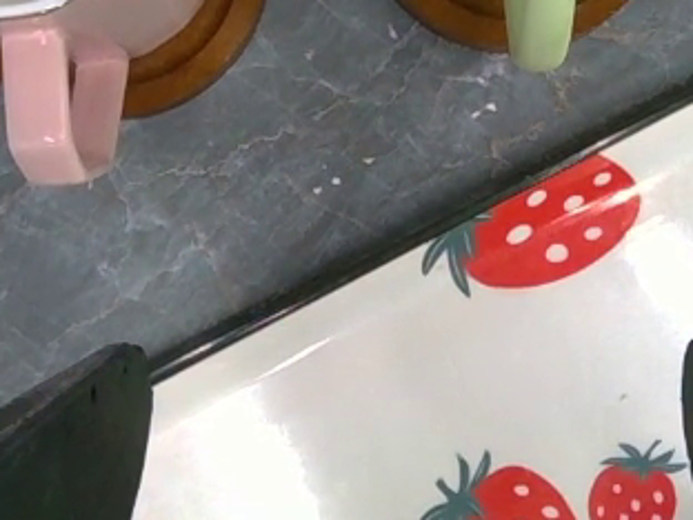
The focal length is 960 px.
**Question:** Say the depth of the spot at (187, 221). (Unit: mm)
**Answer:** I'd say 342 millimeters.

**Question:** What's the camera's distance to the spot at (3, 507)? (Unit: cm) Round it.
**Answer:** It's 10 centimeters away.

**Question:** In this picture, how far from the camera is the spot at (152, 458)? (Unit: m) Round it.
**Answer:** Maybe 0.34 meters.

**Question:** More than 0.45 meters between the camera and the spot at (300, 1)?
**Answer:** no

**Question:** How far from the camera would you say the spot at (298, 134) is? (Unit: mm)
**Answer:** Maybe 341 millimeters.

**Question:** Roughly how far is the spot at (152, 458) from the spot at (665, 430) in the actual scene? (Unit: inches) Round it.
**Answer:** I'd say 7 inches.

